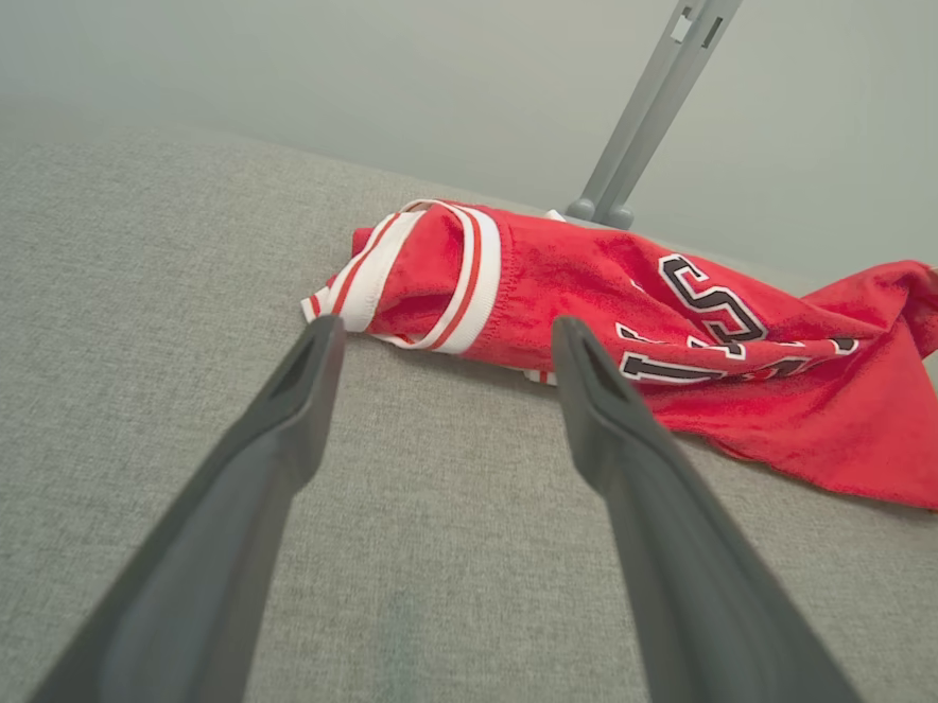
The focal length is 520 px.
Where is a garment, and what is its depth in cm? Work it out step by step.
Location: (707, 363)
Opposite edges: (340, 272), (933, 388)
Size in the image = √((933 - 340)² + (388 - 272)²) = 604 px
Actual size ≈ 28.9 cm
Distance from the camera = focal length · actual size / size in the image = 520 · 28.9 / 604 = 24.9 cm
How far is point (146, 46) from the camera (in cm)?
52.3
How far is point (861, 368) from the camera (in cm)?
24.6
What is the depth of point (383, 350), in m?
0.240
